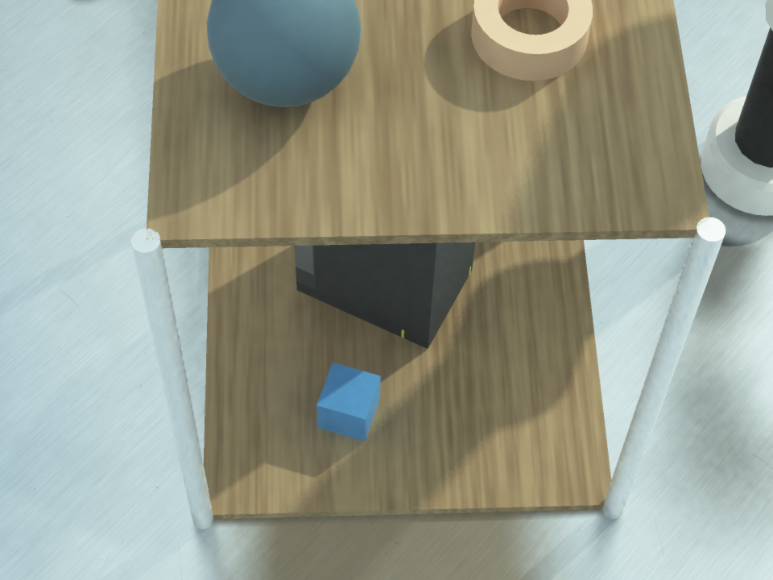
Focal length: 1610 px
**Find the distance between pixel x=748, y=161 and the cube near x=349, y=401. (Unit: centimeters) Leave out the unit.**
31.0

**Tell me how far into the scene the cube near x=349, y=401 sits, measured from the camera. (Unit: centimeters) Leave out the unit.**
94.0

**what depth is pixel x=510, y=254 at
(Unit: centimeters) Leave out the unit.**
103.0

